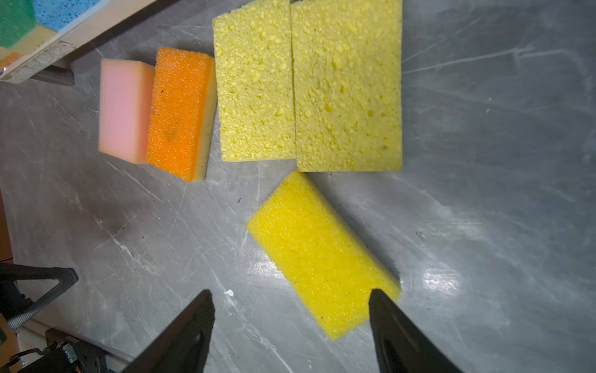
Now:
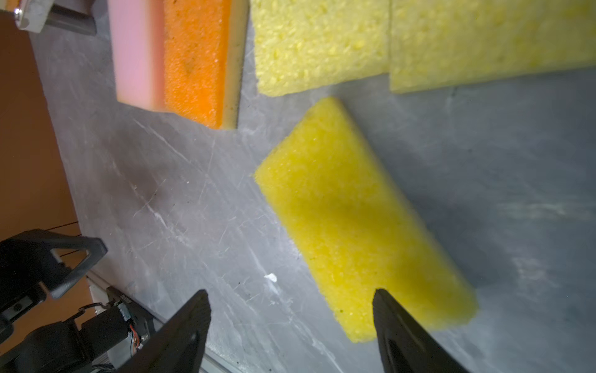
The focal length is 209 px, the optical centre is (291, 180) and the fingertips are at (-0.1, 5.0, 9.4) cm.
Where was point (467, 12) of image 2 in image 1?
[327, 141]
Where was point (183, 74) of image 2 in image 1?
[165, 140]
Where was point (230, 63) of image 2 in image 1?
[202, 137]
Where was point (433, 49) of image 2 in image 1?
[315, 155]
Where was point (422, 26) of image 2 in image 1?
[309, 143]
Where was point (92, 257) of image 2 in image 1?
[62, 286]
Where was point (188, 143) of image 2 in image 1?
[162, 186]
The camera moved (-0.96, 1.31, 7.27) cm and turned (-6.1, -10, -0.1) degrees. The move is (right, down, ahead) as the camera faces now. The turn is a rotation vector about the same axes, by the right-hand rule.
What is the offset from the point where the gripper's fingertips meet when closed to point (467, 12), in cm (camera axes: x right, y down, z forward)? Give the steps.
Match in image 1: (327, 141)
Lens distortion: small
With the camera's turn undone = (327, 141) rotated by (6.1, 10, 0.1) degrees = (368, 115)
Shift in y = 115 - 12 = 103 px
Pixels from centre = 115 - 180 = -65 px
Depth = (focal length · move down - pixels from centre · move ahead) / shift = (209 · 1.31 - (-65) · 7.27) / 103 = (273.79 - (-472.55)) / 103 = 746.34 / 103 = 7.2 cm
Right of the camera ≈ 6.1 cm
Down from the camera ≈ -5.5 cm
Offset = (right, down, depth) - fingertips = (6.1, -5.5, 7.2) - (-0.1, 5.0, 9.4) = (6.2, -10.5, -2.2) cm
Is that point where the fingertips would close? no
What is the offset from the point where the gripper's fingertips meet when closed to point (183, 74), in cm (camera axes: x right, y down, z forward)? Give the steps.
Match in image 1: (165, 140)
Lens distortion: small, but non-square pixels can throw off triangulation
Estimated depth ≈ 16.3 cm
Right of the camera ≈ -8.4 cm
Down from the camera ≈ -7.7 cm
Offset = (right, down, depth) - fingertips = (-8.4, -7.7, 16.3) - (-0.1, 5.0, 9.4) = (-8.3, -12.7, 6.9) cm
Is that point where the fingertips would close? no
